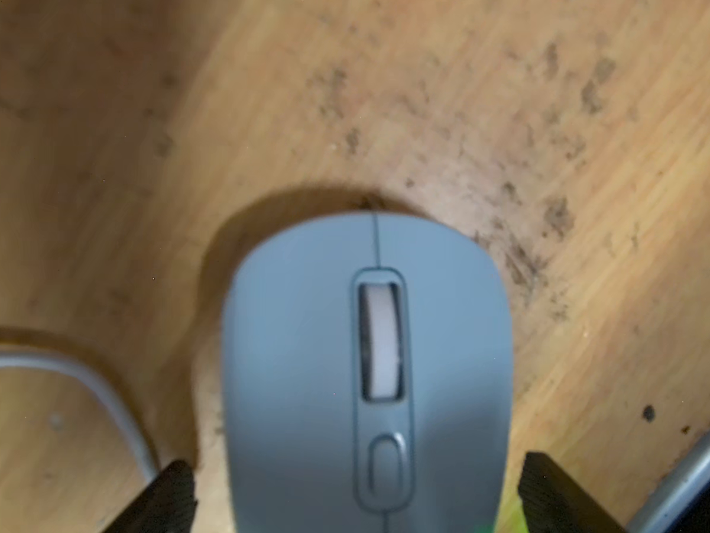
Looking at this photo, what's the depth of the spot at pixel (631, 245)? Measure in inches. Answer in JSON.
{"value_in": 4.0}
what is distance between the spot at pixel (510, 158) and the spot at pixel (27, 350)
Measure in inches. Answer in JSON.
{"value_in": 4.6}
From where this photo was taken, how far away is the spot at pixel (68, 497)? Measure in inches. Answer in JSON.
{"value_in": 3.8}
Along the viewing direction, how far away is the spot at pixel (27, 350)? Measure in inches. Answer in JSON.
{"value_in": 3.4}
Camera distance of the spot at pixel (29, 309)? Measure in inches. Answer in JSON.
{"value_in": 3.4}
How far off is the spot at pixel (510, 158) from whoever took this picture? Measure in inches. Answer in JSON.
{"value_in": 3.6}
